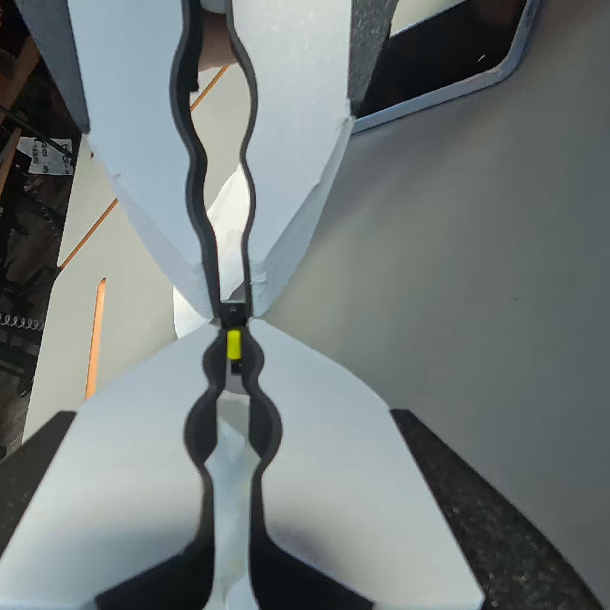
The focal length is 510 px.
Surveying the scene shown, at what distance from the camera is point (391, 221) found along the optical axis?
0.326 metres

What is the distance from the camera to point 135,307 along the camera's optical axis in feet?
1.749

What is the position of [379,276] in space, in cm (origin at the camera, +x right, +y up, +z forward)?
(4.0, 1.3, 31.0)

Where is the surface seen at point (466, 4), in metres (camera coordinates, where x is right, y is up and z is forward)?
(0.095, 0.181, 0.360)

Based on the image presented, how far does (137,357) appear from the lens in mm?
476

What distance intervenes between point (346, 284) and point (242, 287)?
84 mm

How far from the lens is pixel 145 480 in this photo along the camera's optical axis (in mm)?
75

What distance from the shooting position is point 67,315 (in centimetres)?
67.6

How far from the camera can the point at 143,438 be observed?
84mm

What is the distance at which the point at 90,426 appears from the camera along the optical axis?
8.5cm

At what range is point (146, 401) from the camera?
0.093 metres

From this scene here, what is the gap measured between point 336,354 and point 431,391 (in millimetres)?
68

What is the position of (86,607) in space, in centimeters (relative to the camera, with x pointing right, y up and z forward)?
(-2.7, -3.7, 5.6)

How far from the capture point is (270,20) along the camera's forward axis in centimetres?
12.2
